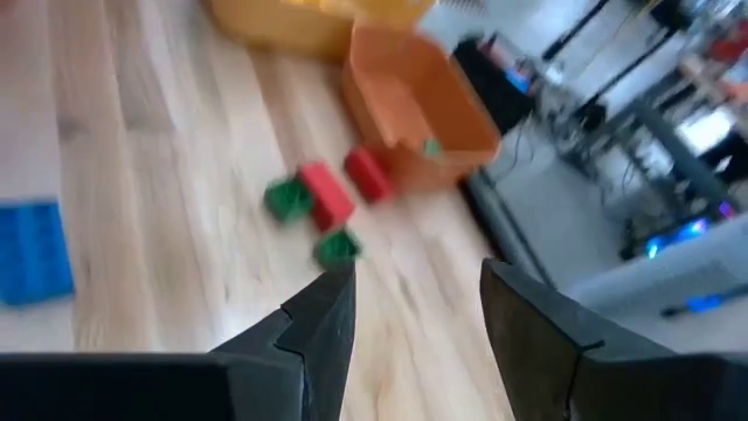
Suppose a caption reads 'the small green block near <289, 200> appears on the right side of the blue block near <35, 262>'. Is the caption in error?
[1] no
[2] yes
[1]

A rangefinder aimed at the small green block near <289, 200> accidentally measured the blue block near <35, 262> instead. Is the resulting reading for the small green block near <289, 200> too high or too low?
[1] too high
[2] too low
[2]

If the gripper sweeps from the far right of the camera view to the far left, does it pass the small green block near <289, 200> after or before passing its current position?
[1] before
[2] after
[2]

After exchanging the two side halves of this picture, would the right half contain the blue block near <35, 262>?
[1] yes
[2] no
[1]

